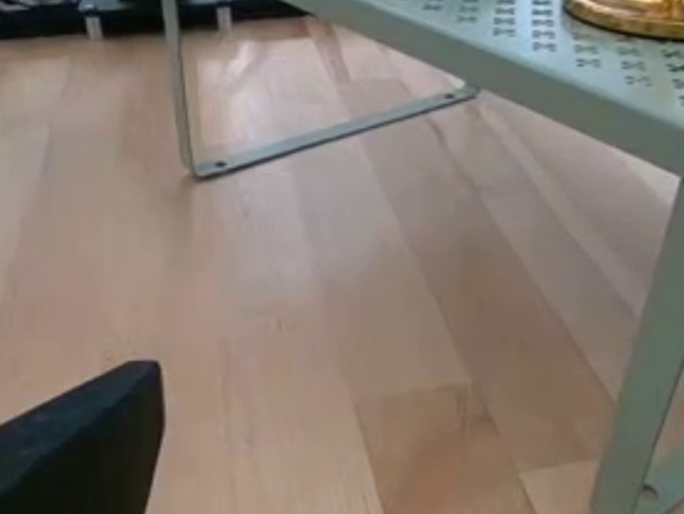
In this image, which is closer: pixel (396, 478) or pixel (416, 312)?
Answer: It looks like pixel (396, 478) is nearer.
Estimate, in the real 3D scene, the distance from pixel (171, 201) to pixel (228, 510).
Answer: roughly 0.214 m
How far from the camera would you say pixel (359, 512) is?
Answer: 0.256 m from the camera.
How far from the camera would you say pixel (285, 292) is?
Answer: The camera is 0.360 m from pixel (285, 292).
Compared with pixel (677, 16), is pixel (228, 510) farther from the camera? Return a boolean.
Answer: True
Could you tell me how far apart pixel (677, 16) and pixel (285, 292) really are?
Answer: About 0.201 m apart.
In this picture, how far from the camera is pixel (171, 201)?
Answer: I'd estimate 0.432 m.
